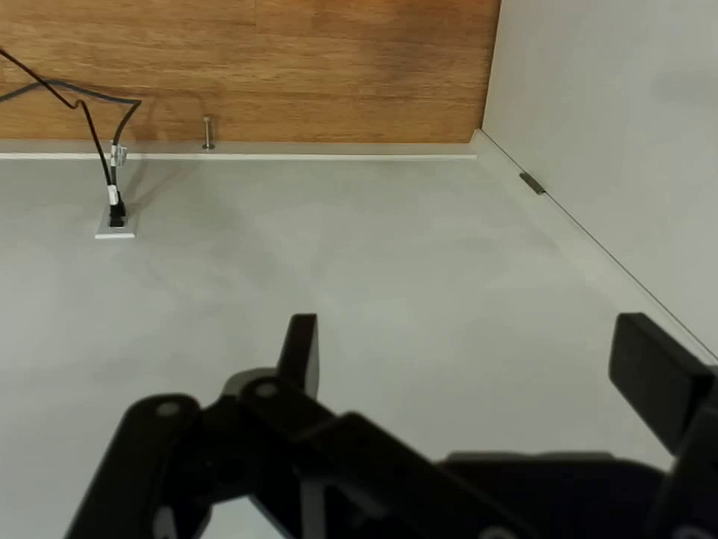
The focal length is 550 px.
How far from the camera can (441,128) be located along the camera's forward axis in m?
1.45

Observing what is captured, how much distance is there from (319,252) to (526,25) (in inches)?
26.77

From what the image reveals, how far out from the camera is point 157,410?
106mm

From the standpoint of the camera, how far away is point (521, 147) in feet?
4.07

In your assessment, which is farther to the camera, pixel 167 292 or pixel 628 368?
pixel 167 292

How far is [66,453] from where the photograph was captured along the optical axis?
64.8 cm

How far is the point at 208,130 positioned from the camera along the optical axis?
4.300 feet

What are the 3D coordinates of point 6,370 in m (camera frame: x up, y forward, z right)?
(-0.136, 0.738, -0.474)

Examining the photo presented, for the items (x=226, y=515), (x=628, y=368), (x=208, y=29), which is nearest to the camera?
(x=628, y=368)

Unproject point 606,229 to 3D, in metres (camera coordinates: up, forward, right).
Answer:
(0.070, 0.967, 0.435)

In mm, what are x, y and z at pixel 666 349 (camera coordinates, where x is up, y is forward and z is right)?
(-19, 133, 74)

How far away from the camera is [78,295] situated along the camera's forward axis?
0.87 m

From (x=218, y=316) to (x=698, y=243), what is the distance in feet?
2.32

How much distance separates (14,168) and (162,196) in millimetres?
345

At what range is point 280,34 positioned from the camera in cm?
124.9

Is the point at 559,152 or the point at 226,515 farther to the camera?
the point at 559,152

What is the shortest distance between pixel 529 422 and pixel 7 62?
1248 mm

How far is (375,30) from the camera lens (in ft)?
4.22

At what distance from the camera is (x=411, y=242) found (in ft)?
3.44

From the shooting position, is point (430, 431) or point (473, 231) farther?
point (473, 231)

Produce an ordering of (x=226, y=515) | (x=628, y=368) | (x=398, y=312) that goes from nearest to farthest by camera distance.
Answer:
(x=628, y=368)
(x=226, y=515)
(x=398, y=312)

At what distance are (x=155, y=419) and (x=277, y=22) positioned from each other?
128.0 cm

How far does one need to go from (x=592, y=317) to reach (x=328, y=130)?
0.80 metres
